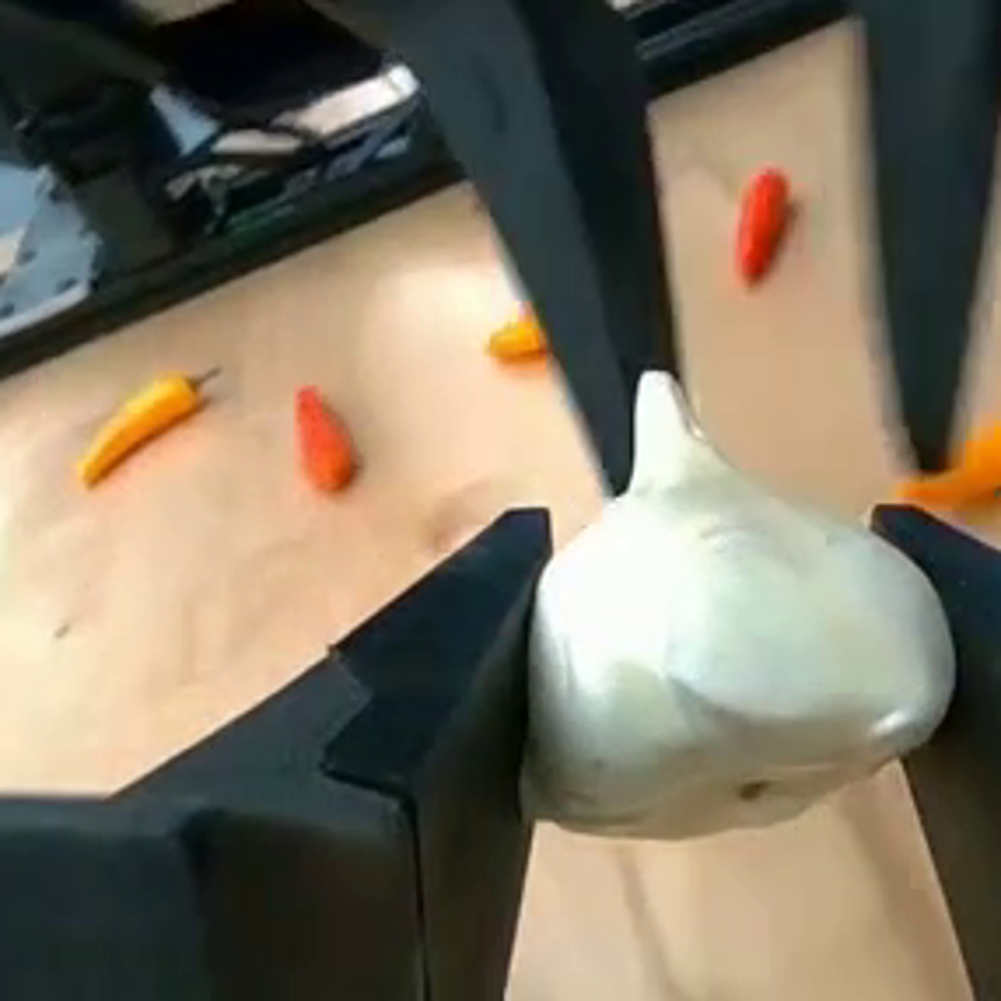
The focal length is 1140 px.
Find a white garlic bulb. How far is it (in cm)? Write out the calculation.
Position in the image: (747, 659)
Opposite edges: (548, 567), (910, 752)
Apparent size = √((910 − 548)² + (752 − 567)²) = 407 px
Real size ≈ 3.1 cm
Distance from the camera = focal length × real size ÷ apparent size = 1140 × 3.1 ÷ 407 = 8.7 cm
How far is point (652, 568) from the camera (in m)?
0.085
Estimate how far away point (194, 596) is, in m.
0.352
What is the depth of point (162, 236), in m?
0.502
